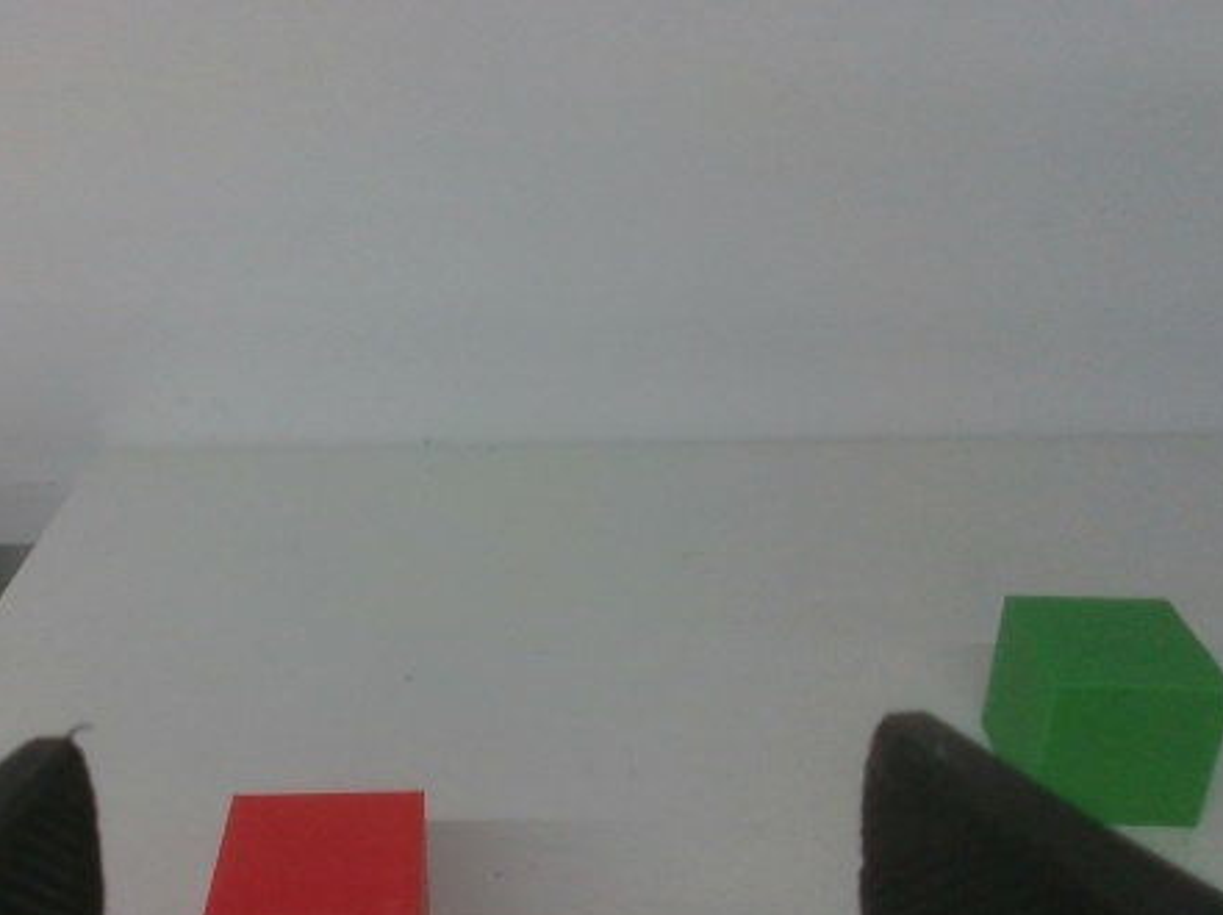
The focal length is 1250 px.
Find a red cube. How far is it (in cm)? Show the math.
Location: (314, 891)
Edge pixels: (209, 892), (425, 892)
Apparent span = 425 − 209 = 216 px
Real span ≈ 4.7 cm
Distance from the camera = focal length × real span ÷ apparent span = 1250 × 4.7 ÷ 216 = 27.2 cm
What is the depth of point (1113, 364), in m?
0.627
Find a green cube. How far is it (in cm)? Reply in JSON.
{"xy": [1110, 708], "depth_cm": 36.6}
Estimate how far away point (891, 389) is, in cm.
63.8
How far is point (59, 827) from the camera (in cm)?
10.7
